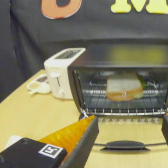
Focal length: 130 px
[request] Which one is closer to the lens, the small white dish at pixel <38, 84> or the black door handle at pixel <124, 145>, in this image?
[reply] the black door handle
[request] Compare the depth of point <123, 53> and the white pop-up toaster at pixel <63, 74>; which is closer to the camera?
[reply] point <123, 53>
[request] What's nearer the camera in this picture, point <63, 58> or the black toaster oven at pixel <133, 57>?
[reply] the black toaster oven at pixel <133, 57>
